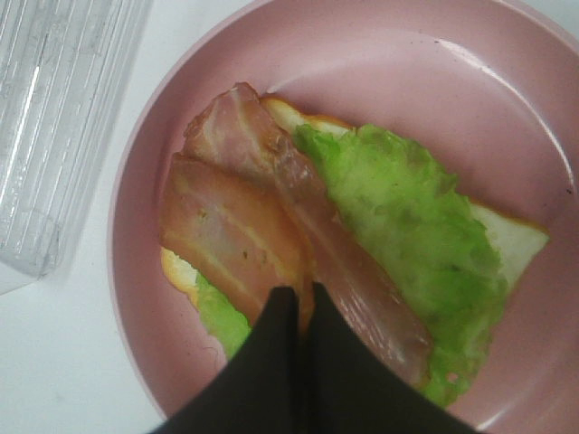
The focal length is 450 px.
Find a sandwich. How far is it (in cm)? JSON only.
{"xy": [292, 198], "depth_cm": 16.8}
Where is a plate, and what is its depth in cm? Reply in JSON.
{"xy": [473, 79], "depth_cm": 17.2}
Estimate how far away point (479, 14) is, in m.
0.157
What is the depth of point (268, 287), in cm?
13.1
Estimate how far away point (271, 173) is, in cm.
17.1
